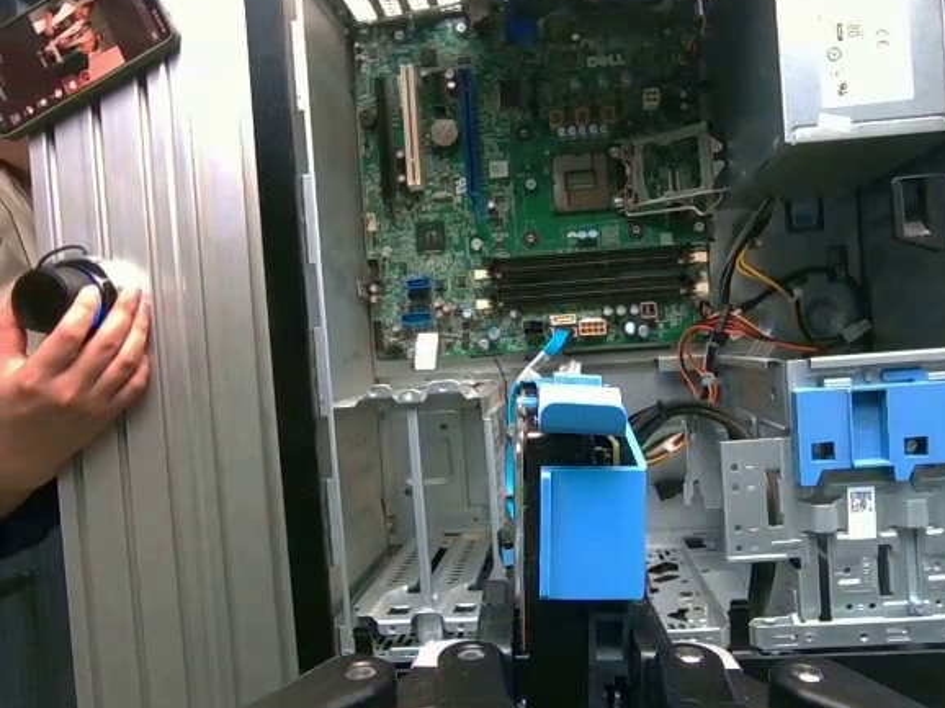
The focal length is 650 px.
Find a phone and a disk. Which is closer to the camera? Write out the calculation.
Phone: at (82, 36), depth ≈ 49.0 cm
Disk: at (885, 425), depth ≈ 30.2 cm
Depths: 30.2 < 49.0
Answer: disk
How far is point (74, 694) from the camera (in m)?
0.527
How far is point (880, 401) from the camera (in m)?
0.304
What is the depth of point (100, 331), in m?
0.463
